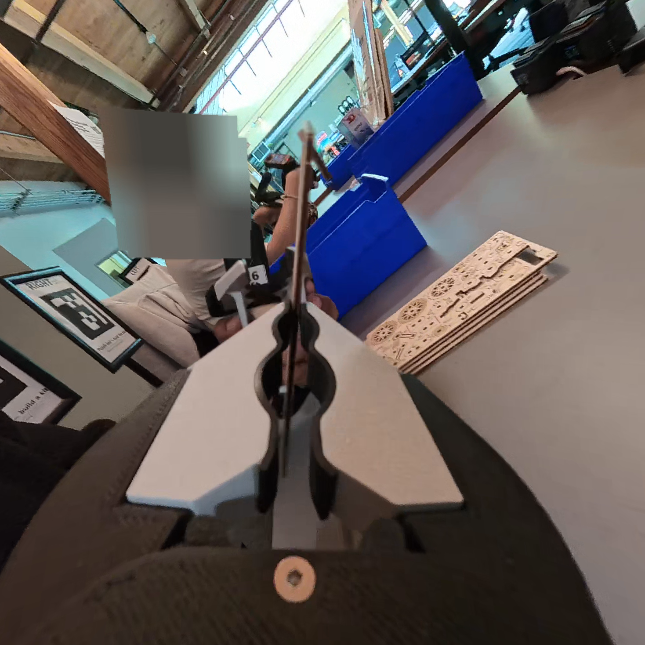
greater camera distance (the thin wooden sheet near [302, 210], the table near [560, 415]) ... The table.
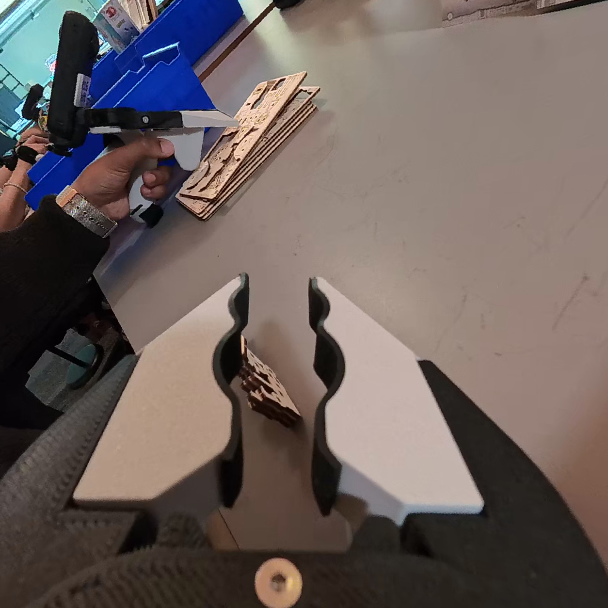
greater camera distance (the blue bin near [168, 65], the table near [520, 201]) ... The blue bin.
